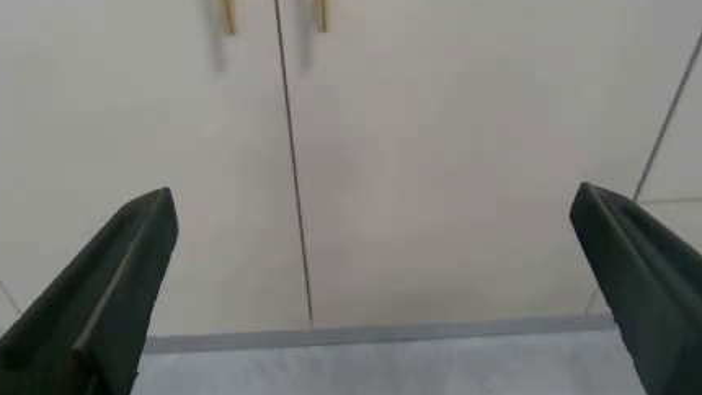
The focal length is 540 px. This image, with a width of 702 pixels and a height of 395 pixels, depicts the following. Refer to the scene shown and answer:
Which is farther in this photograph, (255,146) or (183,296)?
(183,296)

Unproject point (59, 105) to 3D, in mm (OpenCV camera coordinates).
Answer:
(-305, -96, 556)

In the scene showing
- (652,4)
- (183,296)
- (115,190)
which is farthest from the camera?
(183,296)

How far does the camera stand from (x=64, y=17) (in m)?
0.500

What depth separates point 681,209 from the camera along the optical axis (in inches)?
26.95

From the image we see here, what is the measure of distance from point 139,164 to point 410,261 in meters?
0.364

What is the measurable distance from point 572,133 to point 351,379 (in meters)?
0.495

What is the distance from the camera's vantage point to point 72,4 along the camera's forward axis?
1.619ft

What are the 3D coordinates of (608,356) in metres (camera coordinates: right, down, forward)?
(0.417, 0.258, 0.857)

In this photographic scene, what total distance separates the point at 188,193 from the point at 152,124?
97 millimetres

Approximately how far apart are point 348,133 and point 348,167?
0.150ft

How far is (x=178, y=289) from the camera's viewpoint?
0.740 metres

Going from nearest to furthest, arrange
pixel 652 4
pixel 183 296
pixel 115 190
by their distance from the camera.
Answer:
pixel 652 4
pixel 115 190
pixel 183 296

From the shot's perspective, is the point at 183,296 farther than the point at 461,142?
Yes

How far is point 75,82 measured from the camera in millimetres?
541

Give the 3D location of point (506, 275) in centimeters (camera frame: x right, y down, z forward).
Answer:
(21.8, 10.9, 74.9)

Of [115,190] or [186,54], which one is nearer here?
[186,54]

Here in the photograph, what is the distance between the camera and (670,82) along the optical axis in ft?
1.865

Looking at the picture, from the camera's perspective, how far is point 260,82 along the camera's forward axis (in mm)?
547

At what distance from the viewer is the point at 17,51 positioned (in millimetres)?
520

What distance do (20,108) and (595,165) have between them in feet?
2.100

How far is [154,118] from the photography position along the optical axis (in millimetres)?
569

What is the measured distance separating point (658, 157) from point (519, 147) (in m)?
0.169
